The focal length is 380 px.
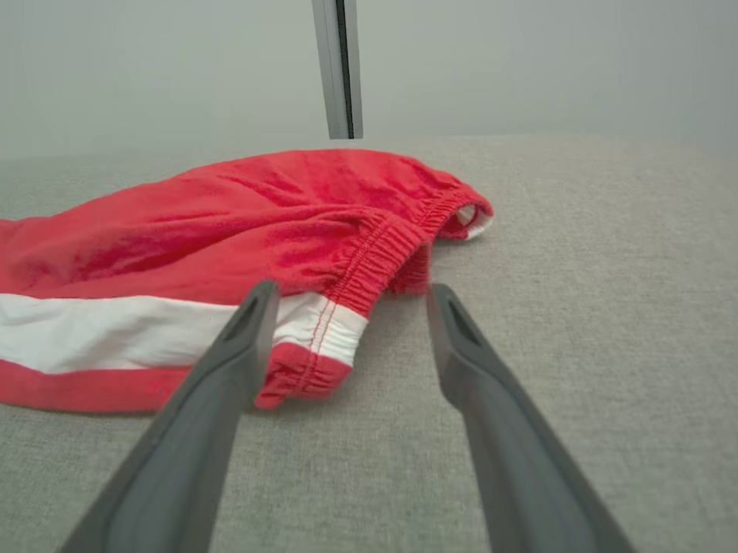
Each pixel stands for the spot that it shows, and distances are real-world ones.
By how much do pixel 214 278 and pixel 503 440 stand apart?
130 mm

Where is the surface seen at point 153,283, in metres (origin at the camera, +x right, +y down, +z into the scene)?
(-0.097, 0.003, 0.164)

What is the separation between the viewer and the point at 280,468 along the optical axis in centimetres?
14.1

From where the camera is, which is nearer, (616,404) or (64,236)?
(616,404)

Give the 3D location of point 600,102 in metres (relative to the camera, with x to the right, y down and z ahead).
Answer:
(0.370, -0.279, 0.598)

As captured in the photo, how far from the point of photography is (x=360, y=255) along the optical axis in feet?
0.532

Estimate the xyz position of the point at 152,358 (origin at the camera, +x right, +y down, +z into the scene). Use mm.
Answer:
(-92, 35, 156)

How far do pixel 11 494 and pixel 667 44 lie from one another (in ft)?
2.699

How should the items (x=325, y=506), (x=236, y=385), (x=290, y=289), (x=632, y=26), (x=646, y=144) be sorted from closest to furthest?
(x=236, y=385) → (x=325, y=506) → (x=290, y=289) → (x=646, y=144) → (x=632, y=26)

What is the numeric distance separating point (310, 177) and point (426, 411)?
14.2 cm

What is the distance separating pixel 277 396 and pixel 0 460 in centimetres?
12.3

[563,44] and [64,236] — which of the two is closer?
[64,236]

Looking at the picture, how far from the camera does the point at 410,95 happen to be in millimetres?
625

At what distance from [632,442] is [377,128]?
617 mm

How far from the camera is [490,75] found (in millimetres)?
594

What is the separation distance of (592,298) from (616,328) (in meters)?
0.020

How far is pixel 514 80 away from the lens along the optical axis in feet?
1.945

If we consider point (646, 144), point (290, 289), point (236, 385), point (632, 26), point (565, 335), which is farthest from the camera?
point (632, 26)

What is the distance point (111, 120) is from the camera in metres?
0.683

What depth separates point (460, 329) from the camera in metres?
0.090

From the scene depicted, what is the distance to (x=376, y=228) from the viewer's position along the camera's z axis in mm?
168

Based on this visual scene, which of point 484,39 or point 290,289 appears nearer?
point 290,289

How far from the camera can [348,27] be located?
0.570 m
